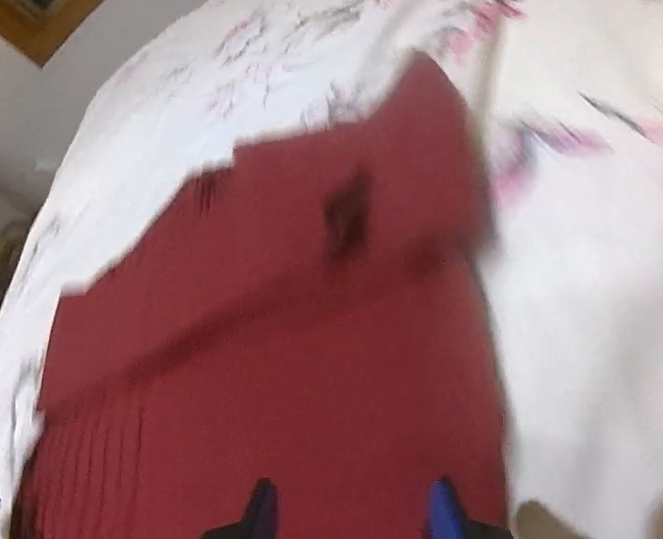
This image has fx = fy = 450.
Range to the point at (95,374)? ~14.8 inches
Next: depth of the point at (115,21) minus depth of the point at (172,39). ~20.8 inches
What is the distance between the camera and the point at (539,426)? ~6.1 inches
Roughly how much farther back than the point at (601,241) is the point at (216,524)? ~1.1 inches
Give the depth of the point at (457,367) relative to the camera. ~7.3 inches
